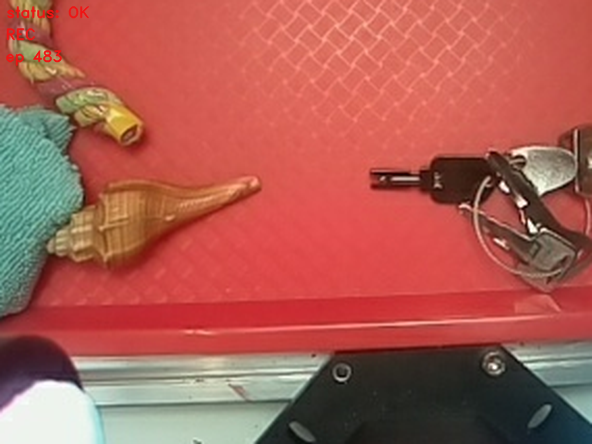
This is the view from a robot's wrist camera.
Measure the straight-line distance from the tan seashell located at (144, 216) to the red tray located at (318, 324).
88 mm

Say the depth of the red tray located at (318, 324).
295 mm

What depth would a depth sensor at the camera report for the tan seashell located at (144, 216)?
302 mm

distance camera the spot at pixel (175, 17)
313 mm

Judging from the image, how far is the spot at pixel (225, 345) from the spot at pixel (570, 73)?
195 mm

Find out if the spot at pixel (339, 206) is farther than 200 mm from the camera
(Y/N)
Y

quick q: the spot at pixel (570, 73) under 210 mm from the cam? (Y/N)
N

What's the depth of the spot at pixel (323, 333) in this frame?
294 mm

